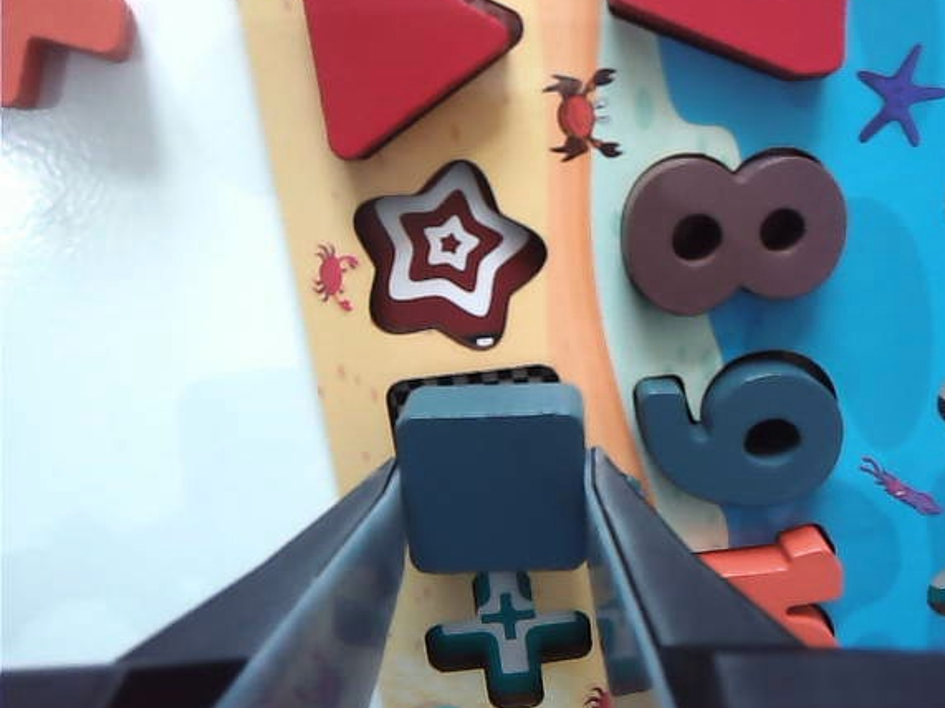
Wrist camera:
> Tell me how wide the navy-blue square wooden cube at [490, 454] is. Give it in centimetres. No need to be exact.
Around 3 cm
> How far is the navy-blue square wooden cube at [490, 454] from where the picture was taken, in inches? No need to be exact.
Around 4 in
